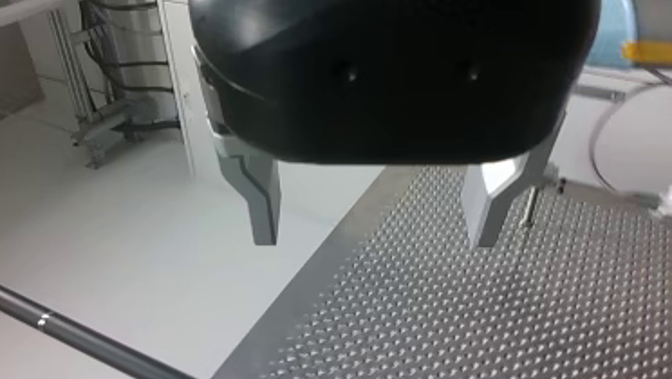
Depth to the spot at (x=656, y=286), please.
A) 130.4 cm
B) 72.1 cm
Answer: B
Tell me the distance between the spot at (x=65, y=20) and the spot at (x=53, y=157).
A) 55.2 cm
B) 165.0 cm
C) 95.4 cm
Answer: A
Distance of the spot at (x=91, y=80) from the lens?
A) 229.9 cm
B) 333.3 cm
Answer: A
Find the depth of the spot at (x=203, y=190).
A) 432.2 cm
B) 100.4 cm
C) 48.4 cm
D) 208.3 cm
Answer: D
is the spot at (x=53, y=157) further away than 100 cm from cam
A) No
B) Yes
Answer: B
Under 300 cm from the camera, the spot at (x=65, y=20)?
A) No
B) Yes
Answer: B
